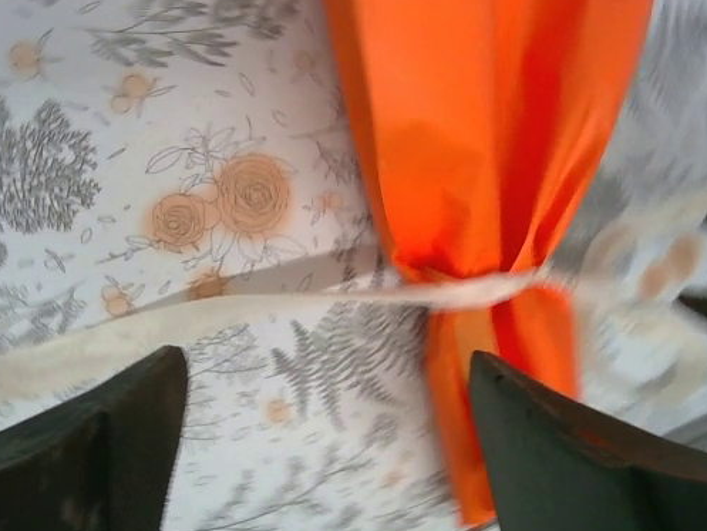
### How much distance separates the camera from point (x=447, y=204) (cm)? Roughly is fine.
28 centimetres

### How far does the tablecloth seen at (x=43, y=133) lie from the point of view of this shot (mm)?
250 millimetres

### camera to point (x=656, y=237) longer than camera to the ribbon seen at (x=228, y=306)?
Yes

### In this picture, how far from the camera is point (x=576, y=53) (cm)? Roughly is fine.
30 centimetres

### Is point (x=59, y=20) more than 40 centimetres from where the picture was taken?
No

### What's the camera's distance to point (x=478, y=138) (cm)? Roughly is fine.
26 centimetres

